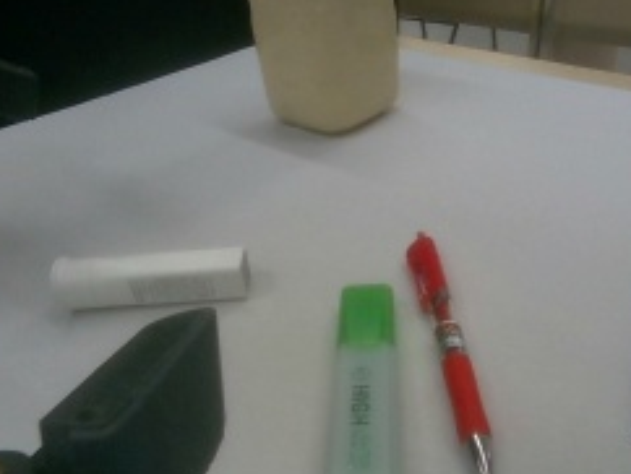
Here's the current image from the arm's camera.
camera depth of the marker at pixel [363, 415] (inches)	7.7
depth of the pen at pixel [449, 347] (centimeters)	22.5
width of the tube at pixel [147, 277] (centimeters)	2.5
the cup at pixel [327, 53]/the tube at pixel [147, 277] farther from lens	cup
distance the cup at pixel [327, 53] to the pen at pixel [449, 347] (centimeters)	24.7
